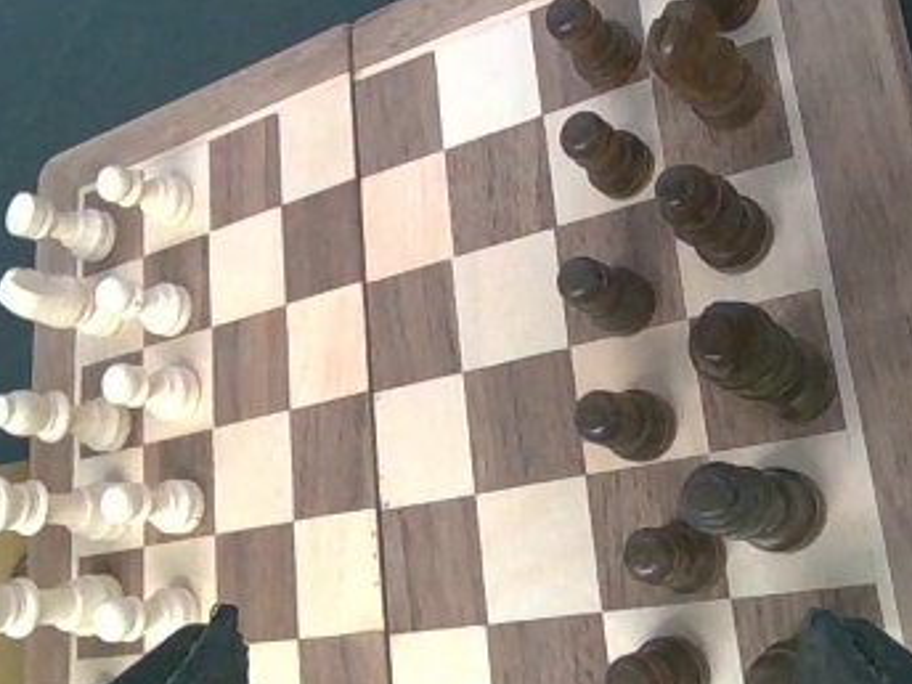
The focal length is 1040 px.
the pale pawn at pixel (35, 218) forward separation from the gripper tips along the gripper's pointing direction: 22.6 centimeters
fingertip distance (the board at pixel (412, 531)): 16.6 centimeters
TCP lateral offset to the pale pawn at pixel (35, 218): left by 14.8 centimeters
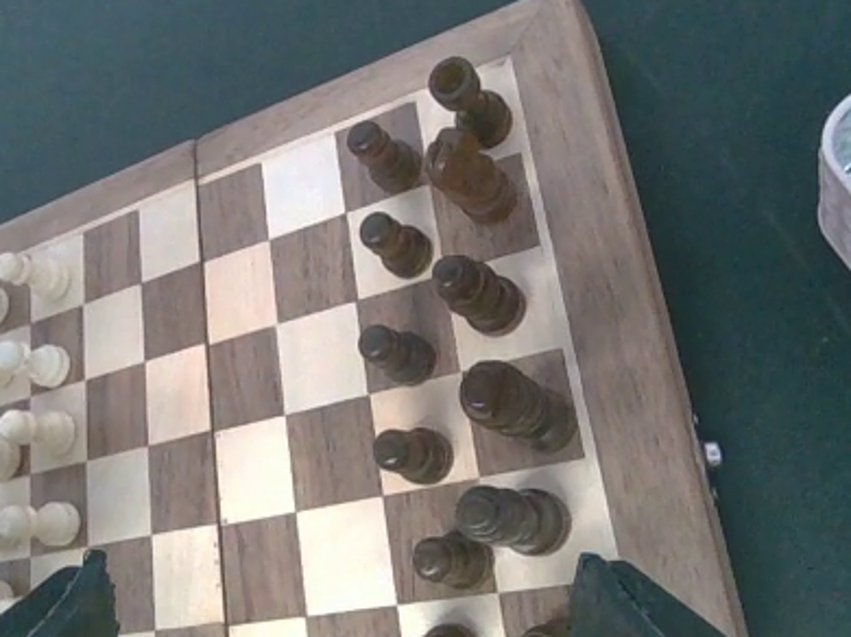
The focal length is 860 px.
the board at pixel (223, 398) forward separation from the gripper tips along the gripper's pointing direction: 17.3 centimeters
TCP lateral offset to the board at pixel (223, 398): left by 3.8 centimeters
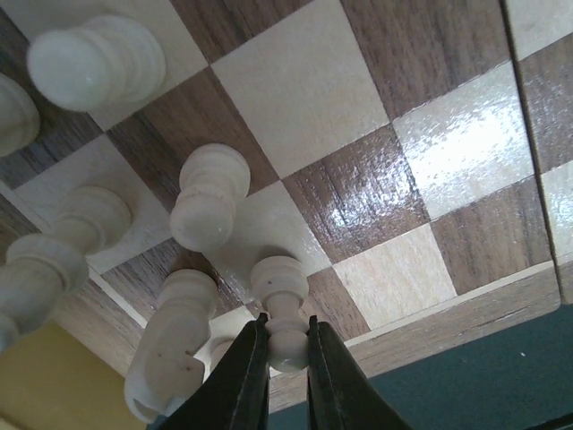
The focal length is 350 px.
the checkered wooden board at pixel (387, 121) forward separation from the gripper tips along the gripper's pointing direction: 1.1 centimeters
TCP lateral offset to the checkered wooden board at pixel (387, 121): right by 2.2 centimeters
